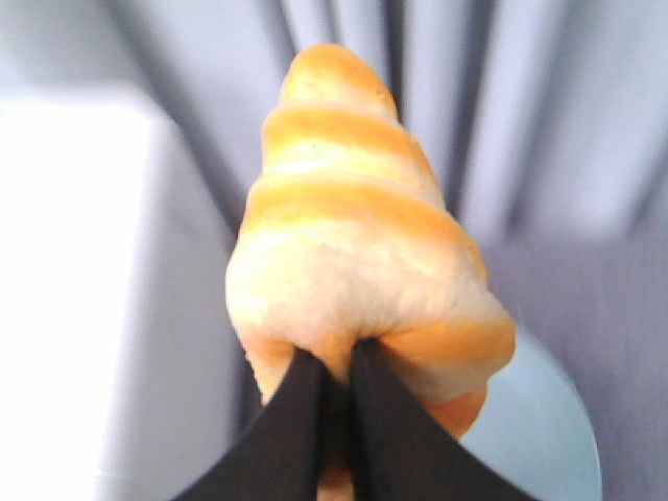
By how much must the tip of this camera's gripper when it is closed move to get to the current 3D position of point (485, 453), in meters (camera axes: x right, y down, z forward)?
(0.106, 0.122, 0.254)

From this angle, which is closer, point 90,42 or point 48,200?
point 48,200

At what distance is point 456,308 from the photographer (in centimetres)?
11.0

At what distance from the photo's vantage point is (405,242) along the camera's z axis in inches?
4.41

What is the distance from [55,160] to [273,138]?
211 millimetres

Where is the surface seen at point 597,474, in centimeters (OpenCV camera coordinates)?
(18.2, 16.4, 36.1)

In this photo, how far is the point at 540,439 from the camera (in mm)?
368

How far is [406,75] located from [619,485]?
335 millimetres

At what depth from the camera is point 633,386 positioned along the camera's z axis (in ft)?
1.310

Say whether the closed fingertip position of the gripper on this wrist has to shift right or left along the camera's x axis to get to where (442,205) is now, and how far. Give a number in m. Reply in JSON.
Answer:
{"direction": "right", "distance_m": 0.025}

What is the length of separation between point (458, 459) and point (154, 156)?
25.9cm

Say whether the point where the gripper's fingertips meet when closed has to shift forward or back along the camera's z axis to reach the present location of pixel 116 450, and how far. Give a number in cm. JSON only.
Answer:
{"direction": "forward", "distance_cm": 8.0}

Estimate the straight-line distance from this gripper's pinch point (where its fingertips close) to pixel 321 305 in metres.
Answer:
0.025

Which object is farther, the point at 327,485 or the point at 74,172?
the point at 74,172

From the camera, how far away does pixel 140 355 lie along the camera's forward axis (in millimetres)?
217

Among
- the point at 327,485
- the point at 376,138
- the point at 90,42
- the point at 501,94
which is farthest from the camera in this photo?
the point at 501,94

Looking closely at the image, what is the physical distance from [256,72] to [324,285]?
317 millimetres

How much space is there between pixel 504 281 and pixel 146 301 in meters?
0.341

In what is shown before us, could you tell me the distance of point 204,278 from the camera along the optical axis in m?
0.304

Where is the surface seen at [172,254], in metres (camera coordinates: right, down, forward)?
(-0.084, 0.007, 0.260)

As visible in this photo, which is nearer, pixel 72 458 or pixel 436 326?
pixel 436 326

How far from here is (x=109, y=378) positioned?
0.685 feet

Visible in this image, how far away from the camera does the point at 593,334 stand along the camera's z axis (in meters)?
0.430

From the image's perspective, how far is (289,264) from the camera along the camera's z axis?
108 mm

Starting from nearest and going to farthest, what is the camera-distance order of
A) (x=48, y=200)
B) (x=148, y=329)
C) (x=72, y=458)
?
(x=72, y=458) < (x=148, y=329) < (x=48, y=200)

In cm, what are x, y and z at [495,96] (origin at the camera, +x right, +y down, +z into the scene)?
(12.2, -11.2, 40.1)
